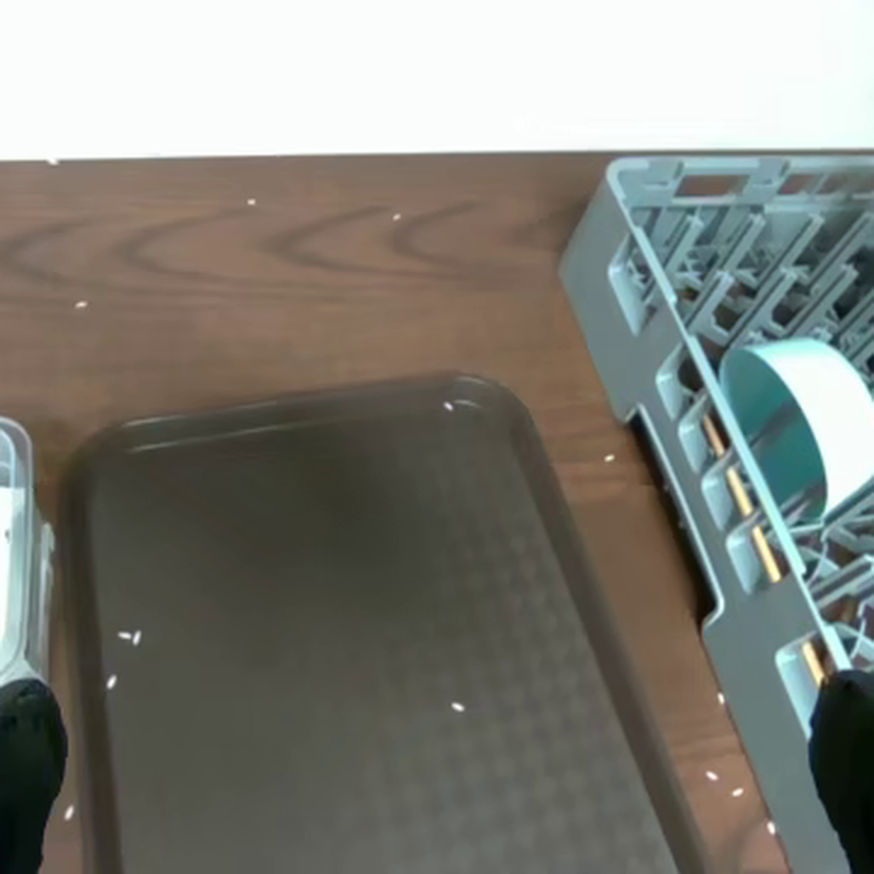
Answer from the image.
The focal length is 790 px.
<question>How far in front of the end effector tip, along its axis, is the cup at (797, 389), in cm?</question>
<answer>33.7 centimetres in the pointing direction.</answer>
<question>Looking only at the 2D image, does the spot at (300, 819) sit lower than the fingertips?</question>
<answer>Yes.</answer>
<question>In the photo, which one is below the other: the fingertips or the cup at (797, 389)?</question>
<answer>The fingertips appear below the cup at (797, 389) in the photo.</answer>
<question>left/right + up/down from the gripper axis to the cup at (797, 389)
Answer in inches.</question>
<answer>Shift 7.9 inches to the right and 3.8 inches down.</answer>
